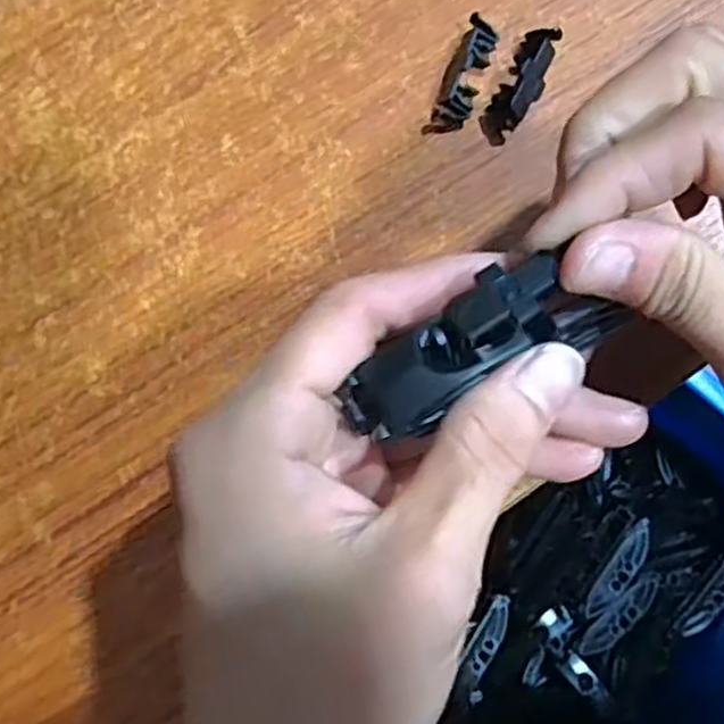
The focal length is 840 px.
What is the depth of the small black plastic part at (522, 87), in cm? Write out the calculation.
Edges: (553, 28), (492, 145)
Physical size ≈ 4.1 cm
Apparent size = √((553 - 492)² + (145 - 28)²) = 132 px
Distance from the camera = focal length · physical size / apparent size = 840 · 4.1 / 132 = 26.1 cm
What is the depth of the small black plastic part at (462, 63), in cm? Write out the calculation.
Edges: (478, 12), (433, 133)
Physical size ≈ 4.0 cm
Apparent size = √((478 - 433)² + (133 - 12)²) = 129 px
Distance from the camera = focal length · physical size / apparent size = 840 · 4.0 / 129 = 26.0 cm
